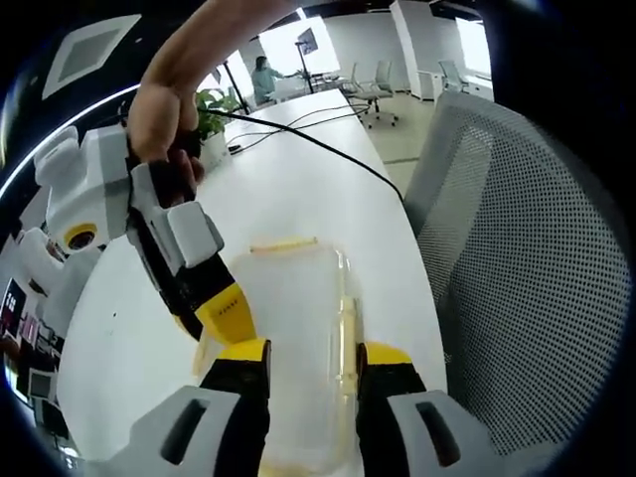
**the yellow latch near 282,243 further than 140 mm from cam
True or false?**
True

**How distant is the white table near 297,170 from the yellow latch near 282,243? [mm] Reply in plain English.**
About 214 mm apart.

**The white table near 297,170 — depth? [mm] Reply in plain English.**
The camera is 430 mm from the white table near 297,170.

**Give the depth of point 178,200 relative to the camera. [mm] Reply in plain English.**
96 mm from the camera.

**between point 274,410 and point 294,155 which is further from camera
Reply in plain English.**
Point 294,155 is further away.

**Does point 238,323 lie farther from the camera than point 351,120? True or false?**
False

